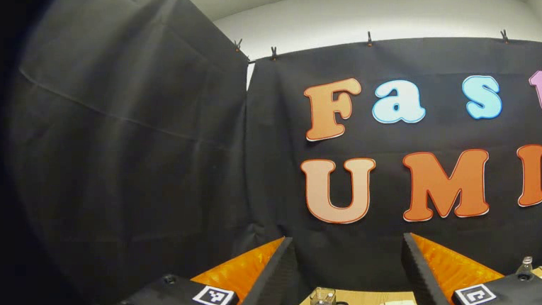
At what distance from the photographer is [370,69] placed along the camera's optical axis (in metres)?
0.909

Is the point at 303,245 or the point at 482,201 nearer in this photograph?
the point at 482,201

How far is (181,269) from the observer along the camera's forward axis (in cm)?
59.9

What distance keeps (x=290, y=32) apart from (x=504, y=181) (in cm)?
209.3

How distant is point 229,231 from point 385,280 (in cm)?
63.6

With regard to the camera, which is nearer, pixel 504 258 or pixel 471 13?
pixel 504 258

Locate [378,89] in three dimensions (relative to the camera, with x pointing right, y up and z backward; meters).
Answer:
(0.452, 0.310, -0.859)

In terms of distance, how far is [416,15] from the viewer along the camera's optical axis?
1295mm

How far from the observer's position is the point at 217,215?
0.799 metres

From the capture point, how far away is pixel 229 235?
0.817 metres

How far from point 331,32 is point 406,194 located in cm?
164.1

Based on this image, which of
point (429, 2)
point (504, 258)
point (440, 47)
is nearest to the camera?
point (504, 258)

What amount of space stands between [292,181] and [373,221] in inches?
15.40

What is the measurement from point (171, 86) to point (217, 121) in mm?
268

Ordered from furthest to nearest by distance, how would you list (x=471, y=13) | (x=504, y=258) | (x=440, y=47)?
(x=471, y=13) → (x=440, y=47) → (x=504, y=258)

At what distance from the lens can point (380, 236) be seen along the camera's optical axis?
726mm

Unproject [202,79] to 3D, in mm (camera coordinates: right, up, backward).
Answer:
(-305, 328, -885)

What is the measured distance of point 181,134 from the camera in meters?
0.746

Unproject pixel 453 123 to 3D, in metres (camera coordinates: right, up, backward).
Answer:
(0.688, 0.122, -0.652)

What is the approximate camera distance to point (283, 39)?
1.872 meters

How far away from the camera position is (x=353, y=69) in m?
0.961

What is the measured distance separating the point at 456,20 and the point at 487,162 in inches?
62.88

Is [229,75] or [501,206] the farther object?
[229,75]
